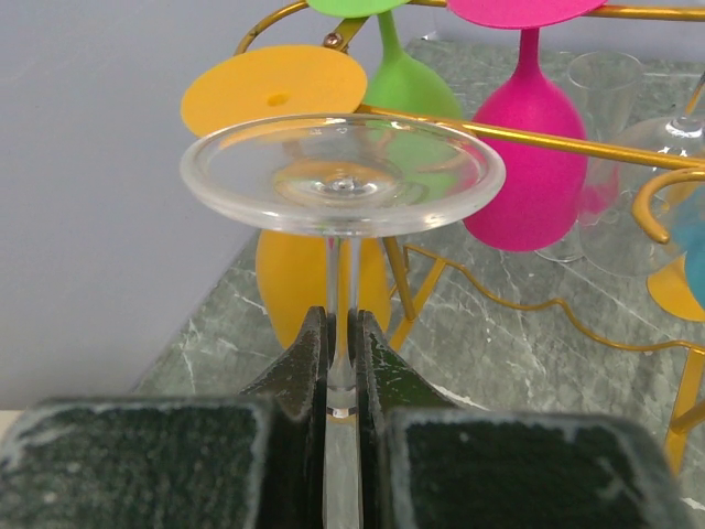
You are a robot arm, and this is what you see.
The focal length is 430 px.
how far is it the point at [148, 71] to the point at [191, 452]
Use cm. Reply in plain English. Answer: About 45.9 centimetres, straight-line.
how far is it the point at [184, 137] to the point at [107, 219]
Use cm. Reply in plain English. Answer: About 11.9 centimetres, straight-line.
how far is it the point at [128, 315] to the point at [511, 349]
Use cm. Reply in plain English. Answer: About 41.2 centimetres, straight-line.
